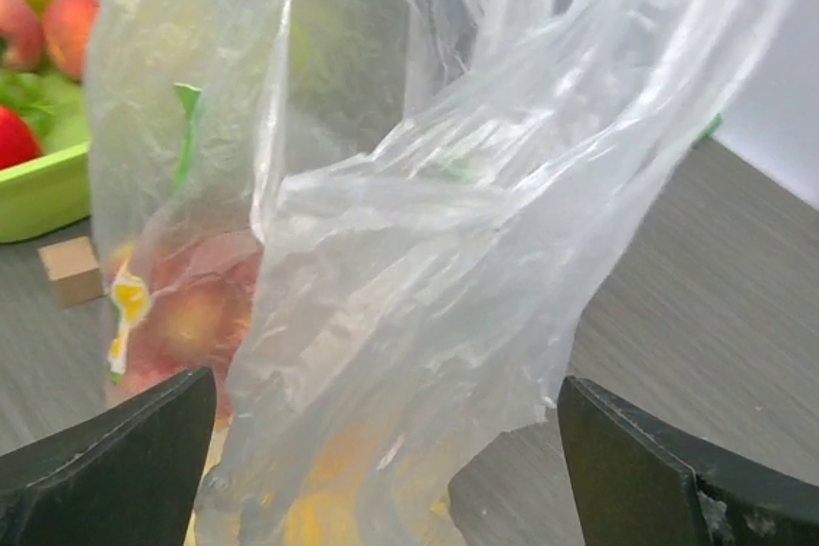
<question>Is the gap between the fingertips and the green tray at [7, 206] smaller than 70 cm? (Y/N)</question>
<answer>Y</answer>
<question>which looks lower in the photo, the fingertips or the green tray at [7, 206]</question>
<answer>the fingertips</answer>
